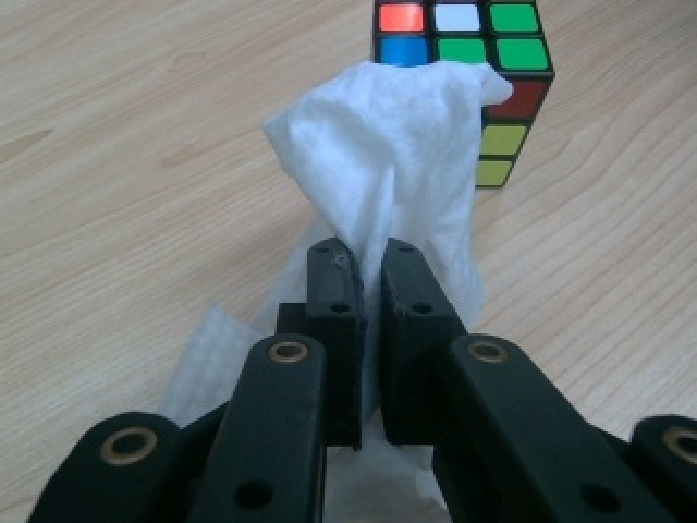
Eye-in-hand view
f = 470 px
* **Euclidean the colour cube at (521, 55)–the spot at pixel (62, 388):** 18.7 cm
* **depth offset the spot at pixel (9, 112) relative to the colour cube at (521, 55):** 6.9 cm
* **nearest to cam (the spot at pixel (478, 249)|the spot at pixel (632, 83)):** the spot at pixel (478, 249)
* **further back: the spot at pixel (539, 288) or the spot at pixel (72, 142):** the spot at pixel (72, 142)
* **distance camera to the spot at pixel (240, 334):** 16.3 cm
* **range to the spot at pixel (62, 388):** 15.5 cm
